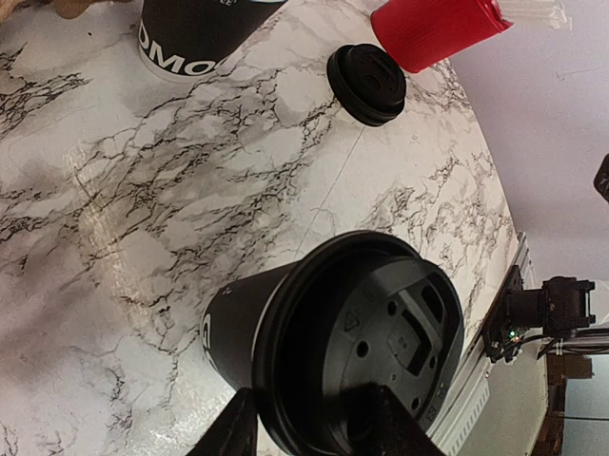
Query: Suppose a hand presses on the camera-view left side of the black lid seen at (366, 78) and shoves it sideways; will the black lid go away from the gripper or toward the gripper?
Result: Away from the gripper.
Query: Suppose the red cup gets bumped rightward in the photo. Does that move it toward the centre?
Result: No.
